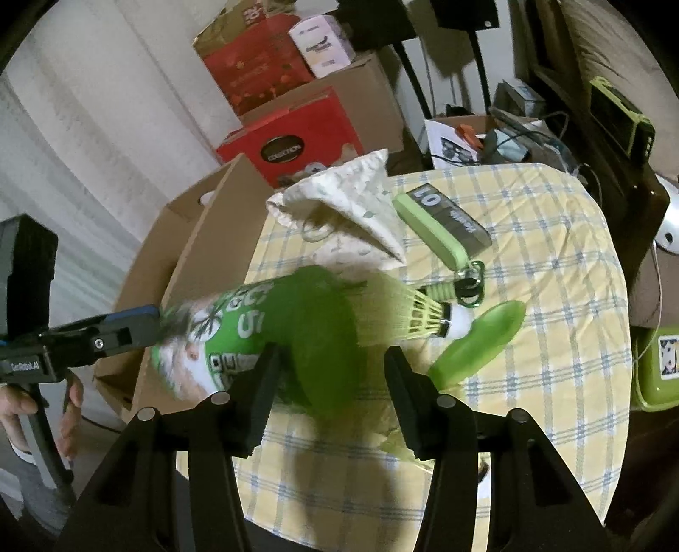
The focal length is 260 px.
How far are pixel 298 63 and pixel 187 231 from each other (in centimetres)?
45.7

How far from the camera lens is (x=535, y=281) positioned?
0.551 ft

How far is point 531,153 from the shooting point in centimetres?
39.4

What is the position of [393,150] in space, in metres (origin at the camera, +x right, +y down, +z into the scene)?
(0.160, -0.343, 0.613)

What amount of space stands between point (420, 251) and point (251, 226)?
22.0cm

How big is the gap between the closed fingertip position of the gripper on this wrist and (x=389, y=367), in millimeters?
36

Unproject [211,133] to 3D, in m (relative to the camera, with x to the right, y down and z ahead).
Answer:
(-0.316, -0.385, 0.550)

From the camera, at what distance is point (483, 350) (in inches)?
6.35

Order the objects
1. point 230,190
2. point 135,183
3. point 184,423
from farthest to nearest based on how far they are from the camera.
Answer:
point 135,183 → point 230,190 → point 184,423

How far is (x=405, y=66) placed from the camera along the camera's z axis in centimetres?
52.6

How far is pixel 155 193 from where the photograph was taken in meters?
0.41

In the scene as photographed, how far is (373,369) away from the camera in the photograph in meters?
0.20

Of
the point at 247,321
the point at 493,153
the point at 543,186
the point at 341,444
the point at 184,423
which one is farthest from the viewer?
the point at 493,153

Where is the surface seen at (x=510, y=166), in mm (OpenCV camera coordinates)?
(208, -135, 232)

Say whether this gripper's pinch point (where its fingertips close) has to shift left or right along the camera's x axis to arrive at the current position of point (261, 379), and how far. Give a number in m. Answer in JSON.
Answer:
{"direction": "left", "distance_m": 0.027}

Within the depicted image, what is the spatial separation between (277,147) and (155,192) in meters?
0.29

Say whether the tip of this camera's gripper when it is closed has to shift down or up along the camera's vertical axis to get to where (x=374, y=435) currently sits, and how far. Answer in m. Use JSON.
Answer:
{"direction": "down", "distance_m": 0.077}

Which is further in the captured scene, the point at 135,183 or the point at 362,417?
the point at 135,183

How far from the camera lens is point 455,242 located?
192 mm

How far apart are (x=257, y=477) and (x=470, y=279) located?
9.81 inches

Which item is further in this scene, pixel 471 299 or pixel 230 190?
pixel 230 190

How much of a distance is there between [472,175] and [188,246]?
12.67 inches

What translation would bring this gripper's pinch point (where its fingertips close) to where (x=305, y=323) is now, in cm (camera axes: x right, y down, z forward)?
(-1.5, -1.5, 0.0)

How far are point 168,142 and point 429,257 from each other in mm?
521

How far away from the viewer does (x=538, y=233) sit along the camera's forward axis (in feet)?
0.60

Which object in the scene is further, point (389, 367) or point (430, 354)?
point (430, 354)

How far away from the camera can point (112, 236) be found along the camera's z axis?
0.36m
